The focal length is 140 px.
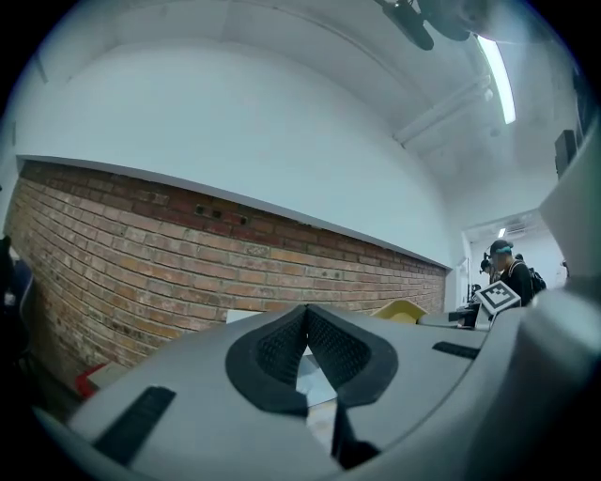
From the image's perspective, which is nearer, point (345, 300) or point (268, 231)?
point (268, 231)

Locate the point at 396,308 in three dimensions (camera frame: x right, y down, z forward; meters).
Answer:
(0.227, 0.163, 0.285)

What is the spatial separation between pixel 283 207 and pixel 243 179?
19.0 centimetres

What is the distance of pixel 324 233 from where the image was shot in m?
0.80

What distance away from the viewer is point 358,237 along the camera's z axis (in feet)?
2.60

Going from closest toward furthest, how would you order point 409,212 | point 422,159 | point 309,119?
1. point 309,119
2. point 409,212
3. point 422,159

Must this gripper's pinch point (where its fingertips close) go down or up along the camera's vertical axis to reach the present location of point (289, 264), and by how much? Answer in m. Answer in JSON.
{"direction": "down", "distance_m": 0.063}

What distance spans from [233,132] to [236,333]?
2.455 ft

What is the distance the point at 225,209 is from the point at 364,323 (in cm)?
67.7

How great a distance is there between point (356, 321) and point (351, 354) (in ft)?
0.07

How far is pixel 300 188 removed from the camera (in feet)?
2.00

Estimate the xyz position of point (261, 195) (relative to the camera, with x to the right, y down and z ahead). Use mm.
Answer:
(-159, -175, 528)

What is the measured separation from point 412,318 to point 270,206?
1.927 ft

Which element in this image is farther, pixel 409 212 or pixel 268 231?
pixel 409 212

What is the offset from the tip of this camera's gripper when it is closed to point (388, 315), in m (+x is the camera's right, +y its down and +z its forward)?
(0.204, 0.130, 0.184)

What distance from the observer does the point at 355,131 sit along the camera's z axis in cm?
92.4

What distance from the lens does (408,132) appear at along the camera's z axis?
1164mm

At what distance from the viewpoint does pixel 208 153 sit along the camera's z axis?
45.6 centimetres

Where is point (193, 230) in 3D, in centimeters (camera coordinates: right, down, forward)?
(-46.4, -4.3, 52.1)

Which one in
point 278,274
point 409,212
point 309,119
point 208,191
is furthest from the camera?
point 409,212

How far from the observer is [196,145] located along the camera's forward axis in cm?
43.6

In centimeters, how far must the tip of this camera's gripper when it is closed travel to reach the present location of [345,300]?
78.6

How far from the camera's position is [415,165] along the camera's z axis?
1452mm

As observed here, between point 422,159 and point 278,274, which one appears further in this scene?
point 422,159

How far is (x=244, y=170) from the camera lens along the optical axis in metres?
0.51

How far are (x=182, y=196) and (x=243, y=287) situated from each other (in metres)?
0.50

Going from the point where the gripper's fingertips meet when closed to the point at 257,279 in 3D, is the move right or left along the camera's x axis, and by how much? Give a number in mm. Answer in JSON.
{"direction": "left", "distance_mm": 207}
